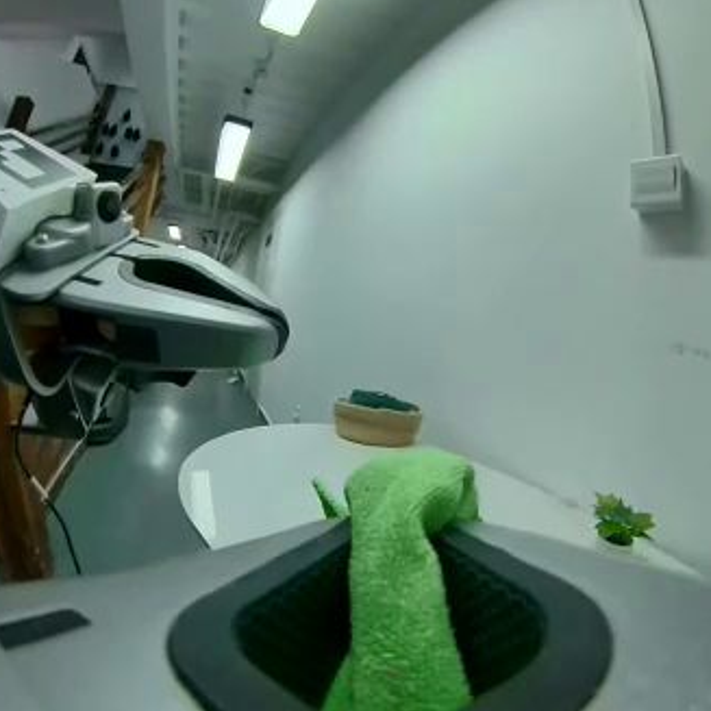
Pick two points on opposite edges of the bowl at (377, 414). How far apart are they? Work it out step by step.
Real size ~ 19.8 cm
Opposite edges: (336, 419), (417, 432)
Apparent size = sqrt((417 - 336)**2 + (432 - 419)**2) = 82 px
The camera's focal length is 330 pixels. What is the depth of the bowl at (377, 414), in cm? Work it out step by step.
Depth = focal length * real size / apparent size = 330 * 19.8 / 82 = 79.7 cm
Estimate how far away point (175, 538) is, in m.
1.207
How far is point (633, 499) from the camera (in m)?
0.450
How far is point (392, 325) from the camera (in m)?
1.134
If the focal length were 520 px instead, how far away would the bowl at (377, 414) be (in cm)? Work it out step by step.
Depth = focal length * real size / apparent size = 520 * 19.8 / 82 = 125.6 cm
